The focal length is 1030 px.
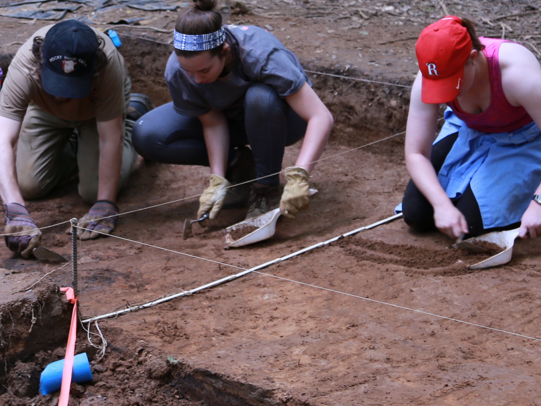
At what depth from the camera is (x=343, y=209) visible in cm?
466

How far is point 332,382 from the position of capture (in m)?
3.08

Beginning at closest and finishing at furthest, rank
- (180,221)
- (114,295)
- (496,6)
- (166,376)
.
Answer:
(166,376) → (114,295) → (180,221) → (496,6)

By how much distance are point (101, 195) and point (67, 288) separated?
1083 mm

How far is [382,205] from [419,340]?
4.56 ft

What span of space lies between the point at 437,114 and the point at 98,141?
1608 mm

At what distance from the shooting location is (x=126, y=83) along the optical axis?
171 inches

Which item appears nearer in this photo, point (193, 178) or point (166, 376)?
point (166, 376)

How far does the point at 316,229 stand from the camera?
442cm

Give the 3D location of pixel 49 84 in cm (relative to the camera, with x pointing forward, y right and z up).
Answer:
(387, -85, 45)

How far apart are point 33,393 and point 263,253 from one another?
122 cm

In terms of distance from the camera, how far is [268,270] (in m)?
4.01

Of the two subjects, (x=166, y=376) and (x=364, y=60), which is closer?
(x=166, y=376)

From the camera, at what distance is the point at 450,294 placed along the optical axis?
372 centimetres

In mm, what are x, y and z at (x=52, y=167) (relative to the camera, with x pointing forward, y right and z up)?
(4854, -1040, 165)

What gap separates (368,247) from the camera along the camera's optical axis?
13.7ft

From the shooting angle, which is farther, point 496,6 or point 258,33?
point 496,6

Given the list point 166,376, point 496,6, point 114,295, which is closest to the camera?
point 166,376

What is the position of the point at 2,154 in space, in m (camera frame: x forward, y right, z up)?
(4.10, -1.09, 0.20)

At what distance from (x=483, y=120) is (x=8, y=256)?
1.95 m

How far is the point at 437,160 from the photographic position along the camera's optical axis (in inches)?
169

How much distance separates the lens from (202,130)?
461 centimetres

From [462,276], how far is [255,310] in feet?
2.58
